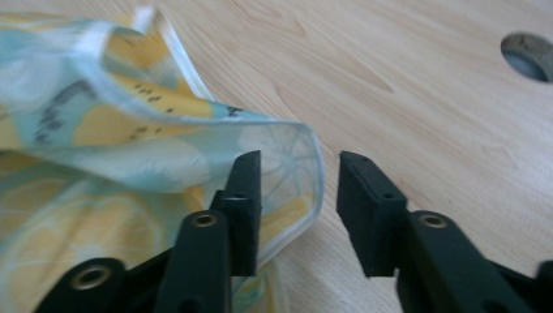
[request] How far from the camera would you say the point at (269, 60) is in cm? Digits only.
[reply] 18.7
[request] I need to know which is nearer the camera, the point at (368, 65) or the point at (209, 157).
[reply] point at (209, 157)
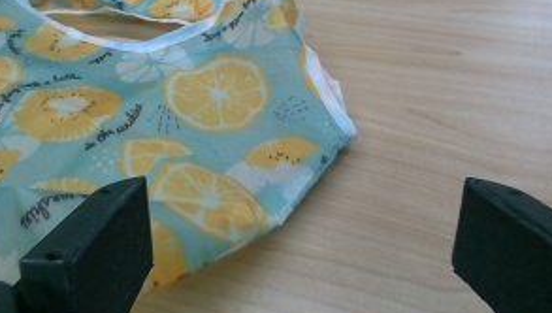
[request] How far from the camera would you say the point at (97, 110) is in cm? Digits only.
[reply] 20.0
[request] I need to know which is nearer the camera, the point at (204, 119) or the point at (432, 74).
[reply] point at (204, 119)
